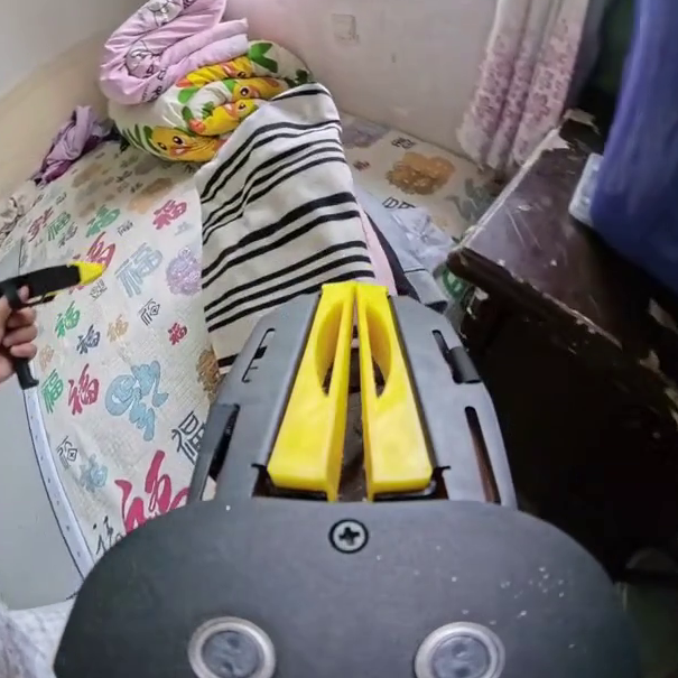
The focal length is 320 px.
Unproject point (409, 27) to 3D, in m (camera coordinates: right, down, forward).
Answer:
(0.208, -0.955, 0.675)

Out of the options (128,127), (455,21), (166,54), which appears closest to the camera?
(455,21)

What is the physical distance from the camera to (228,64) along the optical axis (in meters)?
0.89

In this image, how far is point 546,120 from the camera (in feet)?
1.43

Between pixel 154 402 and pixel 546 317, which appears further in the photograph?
pixel 154 402

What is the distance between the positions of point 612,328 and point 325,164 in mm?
371

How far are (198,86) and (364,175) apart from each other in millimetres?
712

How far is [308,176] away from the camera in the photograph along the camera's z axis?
1.238 feet

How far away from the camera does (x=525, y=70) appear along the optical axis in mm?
420

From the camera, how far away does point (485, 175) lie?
88.0 centimetres

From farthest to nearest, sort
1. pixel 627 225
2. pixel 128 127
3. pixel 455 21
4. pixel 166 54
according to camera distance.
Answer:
pixel 128 127, pixel 166 54, pixel 455 21, pixel 627 225

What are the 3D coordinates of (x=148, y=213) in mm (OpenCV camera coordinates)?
(-726, -447, 1028)

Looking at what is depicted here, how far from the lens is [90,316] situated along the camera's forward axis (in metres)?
0.83

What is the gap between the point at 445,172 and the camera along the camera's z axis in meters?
0.91

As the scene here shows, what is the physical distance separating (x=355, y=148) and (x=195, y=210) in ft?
2.03

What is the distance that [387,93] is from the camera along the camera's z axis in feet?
3.18

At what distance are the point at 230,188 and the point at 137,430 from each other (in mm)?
584

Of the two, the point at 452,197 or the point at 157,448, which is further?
the point at 452,197

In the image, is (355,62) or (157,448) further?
(355,62)

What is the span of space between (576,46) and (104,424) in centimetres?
124.5

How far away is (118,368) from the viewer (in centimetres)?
73.8

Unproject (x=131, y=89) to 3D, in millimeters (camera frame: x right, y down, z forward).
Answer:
(-731, -813, 744)

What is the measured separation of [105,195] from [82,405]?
102.9cm
